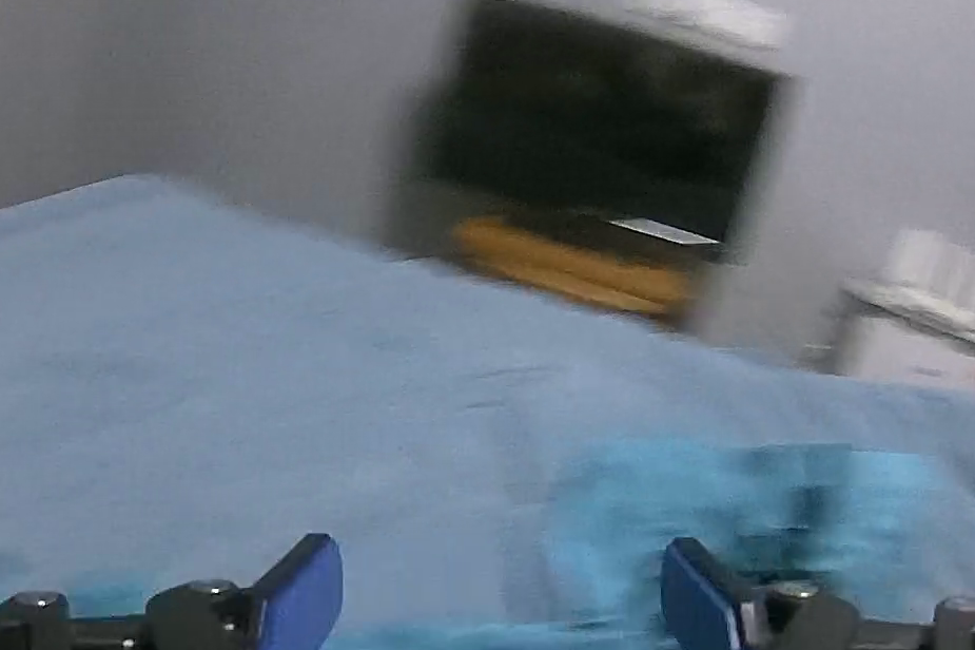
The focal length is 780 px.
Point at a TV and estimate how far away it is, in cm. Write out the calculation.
Pixel: (553, 109)
Edges: (446, 81), (752, 167)
Span in pixels = √((752 − 446)² + (167 − 81)²) = 318 px
Real span ≈ 72.8 cm
Distance from the camera = focal length × real span / span in pixels = 780 × 72.8 / 318 = 178.6 cm
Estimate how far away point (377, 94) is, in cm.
190.2
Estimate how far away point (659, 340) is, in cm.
105.6
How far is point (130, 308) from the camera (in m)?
0.744
